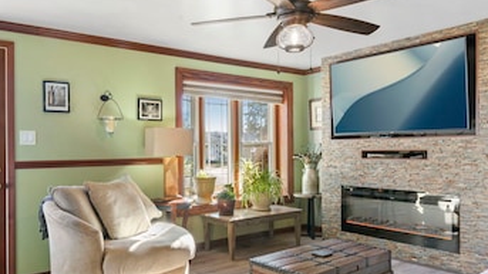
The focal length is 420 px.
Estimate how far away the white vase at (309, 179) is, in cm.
544.9
